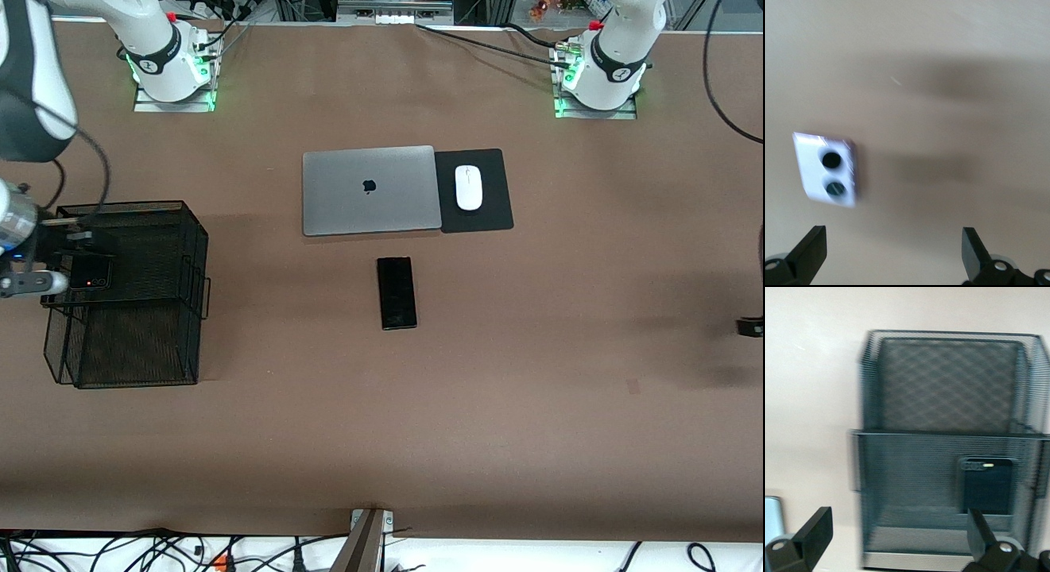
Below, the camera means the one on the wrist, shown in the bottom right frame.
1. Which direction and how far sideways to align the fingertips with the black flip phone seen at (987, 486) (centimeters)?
Just about 10.3cm to the right.
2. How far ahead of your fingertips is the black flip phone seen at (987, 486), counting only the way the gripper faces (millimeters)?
131mm ahead.
